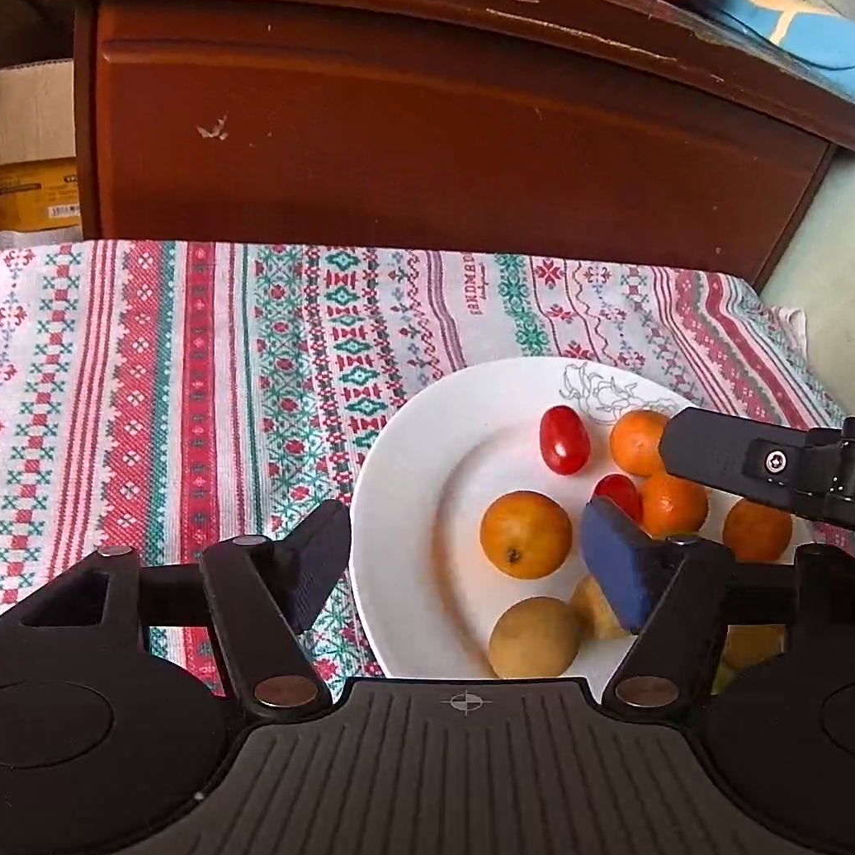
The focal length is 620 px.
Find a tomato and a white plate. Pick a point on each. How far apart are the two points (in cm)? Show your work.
Tomato: pixel (565, 443), depth ≈ 24.7 cm
White plate: pixel (460, 443), depth ≈ 24.5 cm
Difference across the image ≈ 4.3 cm
Depth difference = 24.7 - 24.5 = 0.2 cm
Straight-line distance = √(difference across the image² + depth difference²) = √(4.3² + 0.2²) = 4.3 cm
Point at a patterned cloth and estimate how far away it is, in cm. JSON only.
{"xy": [6, 413], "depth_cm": 19.9}
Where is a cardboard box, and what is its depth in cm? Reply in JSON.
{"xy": [15, 115], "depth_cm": 31.7}
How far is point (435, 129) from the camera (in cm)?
29.0
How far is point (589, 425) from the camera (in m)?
0.275
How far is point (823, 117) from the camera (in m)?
0.314
